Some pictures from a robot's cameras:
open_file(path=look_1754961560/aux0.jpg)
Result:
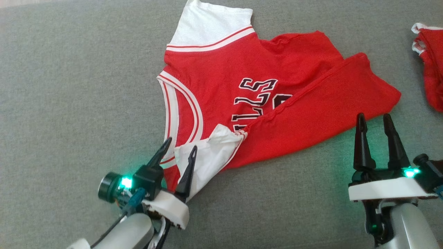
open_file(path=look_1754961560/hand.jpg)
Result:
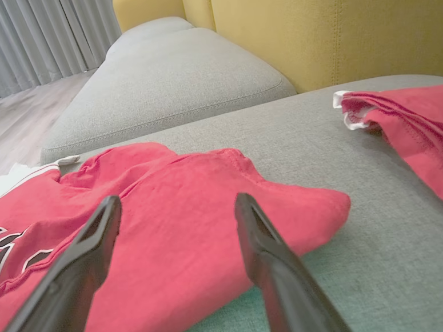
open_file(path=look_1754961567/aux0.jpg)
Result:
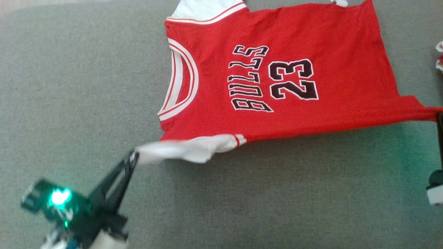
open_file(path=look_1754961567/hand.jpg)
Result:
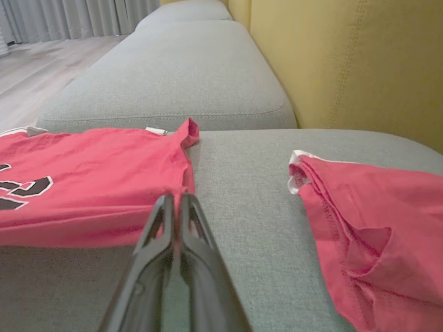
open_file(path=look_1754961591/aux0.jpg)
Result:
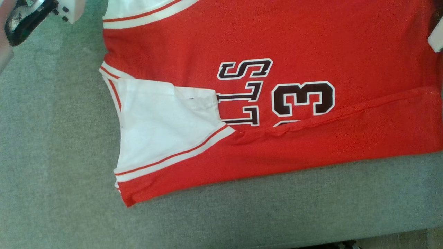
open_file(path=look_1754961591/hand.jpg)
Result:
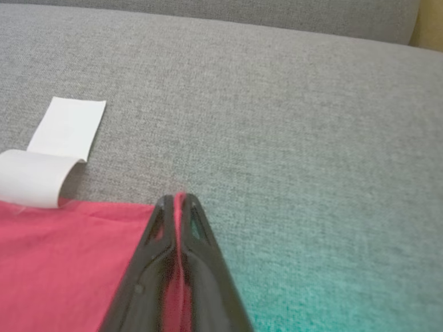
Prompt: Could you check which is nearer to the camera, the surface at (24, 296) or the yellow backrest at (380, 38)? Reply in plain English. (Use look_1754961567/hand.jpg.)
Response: Measured from the camera, the closer of the surface at (24, 296) and the yellow backrest at (380, 38) is the surface at (24, 296).

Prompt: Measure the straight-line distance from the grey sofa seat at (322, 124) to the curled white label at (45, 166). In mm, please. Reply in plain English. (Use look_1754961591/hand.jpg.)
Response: Measured in 3D, the distance from the grey sofa seat at (322, 124) to the curled white label at (45, 166) is 114 millimeters.

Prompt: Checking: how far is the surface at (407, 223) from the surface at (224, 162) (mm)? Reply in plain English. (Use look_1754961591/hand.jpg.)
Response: distance from the surface at (407, 223) to the surface at (224, 162) is roughly 69 millimeters

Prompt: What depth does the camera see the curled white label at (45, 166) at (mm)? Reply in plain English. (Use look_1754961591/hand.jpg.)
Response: The depth of the curled white label at (45, 166) is 92 millimeters.

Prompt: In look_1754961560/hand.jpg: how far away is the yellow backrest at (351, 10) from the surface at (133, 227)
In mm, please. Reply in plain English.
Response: A straight line from the surface at (133, 227) to the yellow backrest at (351, 10) would be 483 millimeters long.

